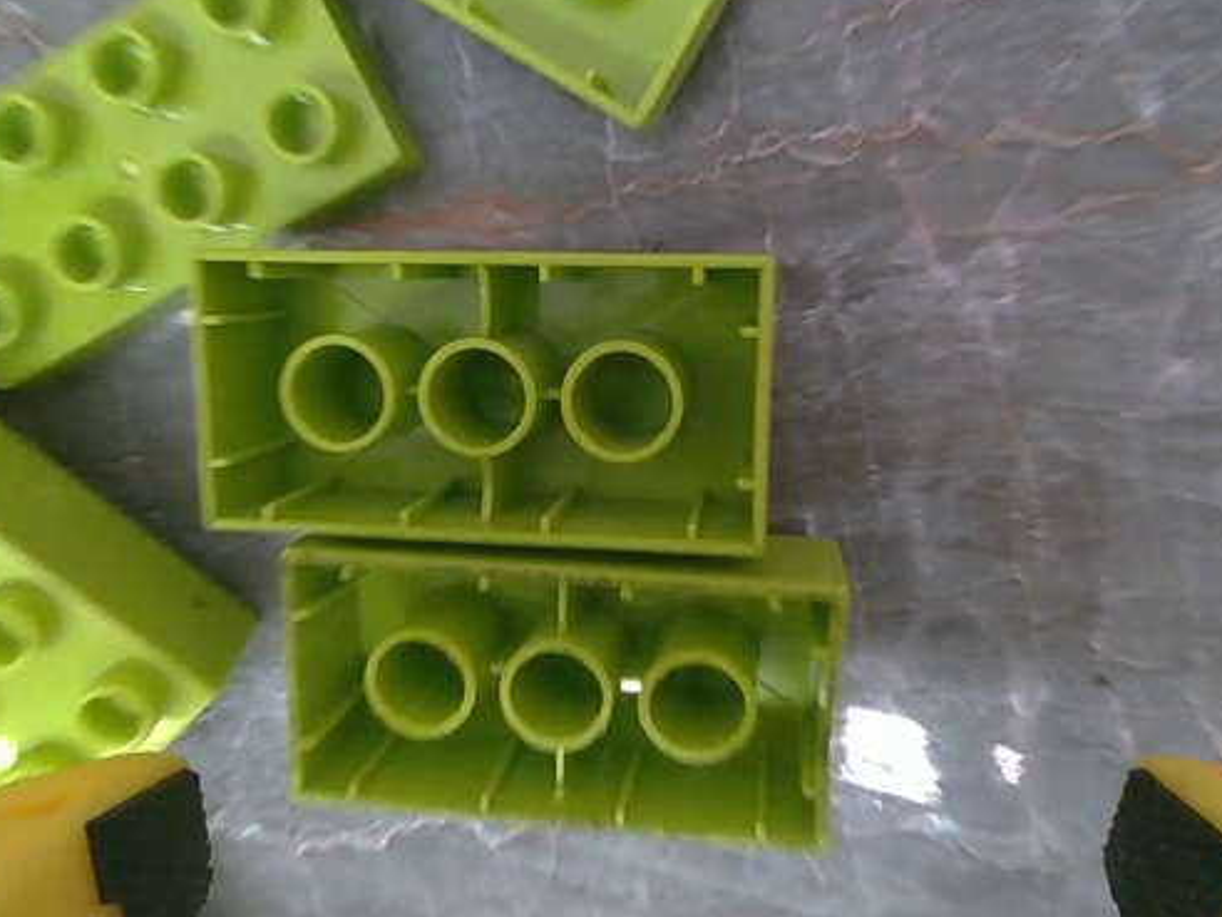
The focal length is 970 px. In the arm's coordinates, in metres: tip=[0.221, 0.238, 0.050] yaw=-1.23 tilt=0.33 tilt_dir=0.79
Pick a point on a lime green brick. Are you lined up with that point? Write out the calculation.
Lime green brick: at (28, 639)
Spot straight below the gripper: (679, 722)
Gap right in the image ≈ -0.077 m
Gap up in the image ≈ 0.008 m
Image right, in the arm's axes = (cos(yaw), sin(yaw)) = (cos(-1.23), sin(-1.23)) = (0.334, -0.942)
Image up, in the arm's axes = (-sin(yaw), cos(yaw)) = (0.942, 0.334)
Move = gap right × image right + gap up × image up = -0.077 × (0.334, -0.942) + 0.008 × (0.942, 0.334) = (-0.018, 0.075) m
Goal = tip + move = (0.221, 0.238) + (-0.018, 0.075) = (0.203, 0.313) m
Distance to move = √((-0.018)² + 0.075²) = 0.077 m
Lined up (within 0.02 m)? 0.077 ≥ 0.02, so no
